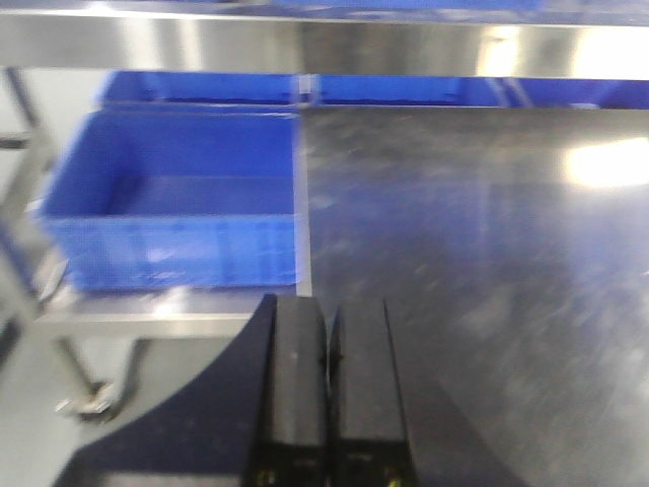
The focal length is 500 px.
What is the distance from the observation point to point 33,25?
494 millimetres

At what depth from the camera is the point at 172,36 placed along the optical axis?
1.652 ft

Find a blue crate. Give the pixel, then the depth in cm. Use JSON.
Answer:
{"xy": [173, 194], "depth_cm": 108.9}

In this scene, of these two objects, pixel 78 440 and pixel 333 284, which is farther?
pixel 78 440

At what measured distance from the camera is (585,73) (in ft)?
1.783

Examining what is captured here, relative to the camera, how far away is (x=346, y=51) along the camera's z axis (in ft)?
1.688

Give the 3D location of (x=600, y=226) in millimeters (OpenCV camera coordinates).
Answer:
(252, 4, 441)

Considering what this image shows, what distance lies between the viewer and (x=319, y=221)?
43.4 centimetres

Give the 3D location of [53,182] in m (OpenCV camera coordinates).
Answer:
(-0.432, -0.067, 0.847)

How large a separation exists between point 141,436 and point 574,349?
0.340 m

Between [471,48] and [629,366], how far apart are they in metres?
0.334

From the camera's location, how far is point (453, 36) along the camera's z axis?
50.8 cm

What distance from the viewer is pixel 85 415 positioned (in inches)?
43.04

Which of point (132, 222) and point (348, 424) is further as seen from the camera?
point (132, 222)

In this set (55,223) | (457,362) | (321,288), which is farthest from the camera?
(55,223)

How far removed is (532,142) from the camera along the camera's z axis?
53.1cm

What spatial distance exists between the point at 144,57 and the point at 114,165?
633 millimetres

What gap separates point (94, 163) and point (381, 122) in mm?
685
